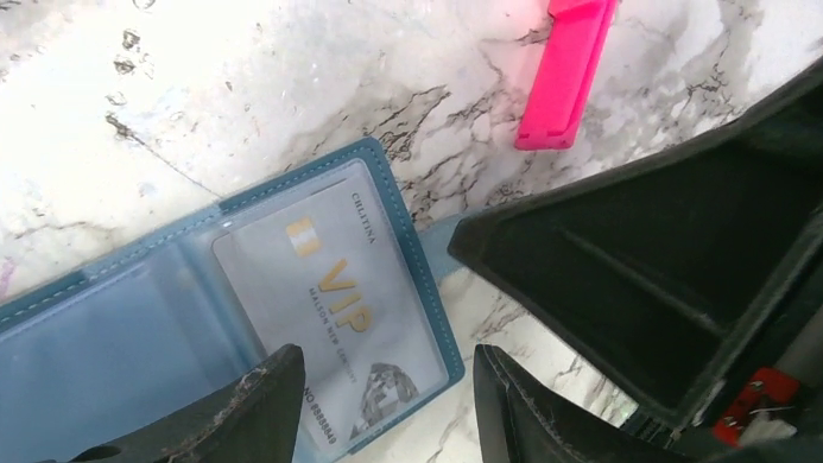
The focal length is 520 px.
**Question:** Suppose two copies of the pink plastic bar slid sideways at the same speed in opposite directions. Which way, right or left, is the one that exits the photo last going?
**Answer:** Left.

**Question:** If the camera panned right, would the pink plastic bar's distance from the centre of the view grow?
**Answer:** No.

